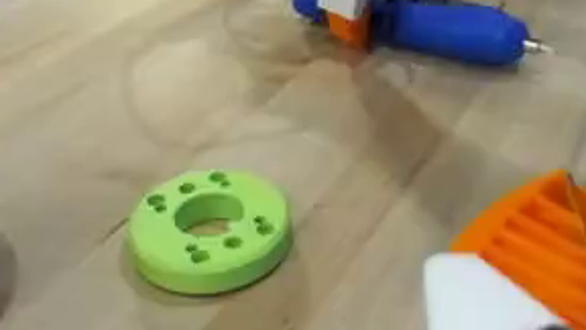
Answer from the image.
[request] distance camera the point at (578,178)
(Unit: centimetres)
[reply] 46.0 cm
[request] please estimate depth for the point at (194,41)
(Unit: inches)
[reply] 25.2 in
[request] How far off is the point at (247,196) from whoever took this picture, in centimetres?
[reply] 43.2 cm
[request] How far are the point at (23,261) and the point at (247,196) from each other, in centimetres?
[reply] 12.6 cm
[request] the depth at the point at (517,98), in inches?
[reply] 21.4 in
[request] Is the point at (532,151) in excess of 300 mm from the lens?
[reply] Yes
